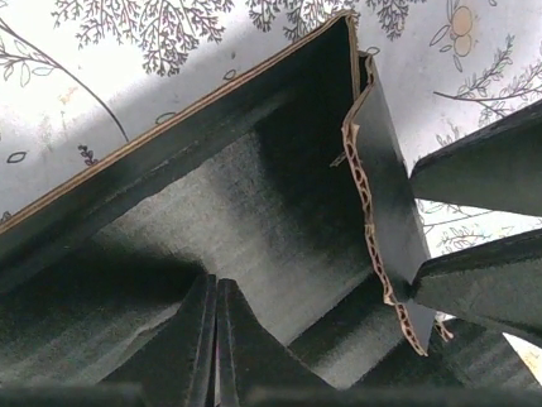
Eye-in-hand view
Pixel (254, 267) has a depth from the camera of 6.3 inches.
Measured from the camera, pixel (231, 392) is 2.9 inches away.
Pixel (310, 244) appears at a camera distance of 6.7 inches.
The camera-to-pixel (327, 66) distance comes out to 6.2 inches.
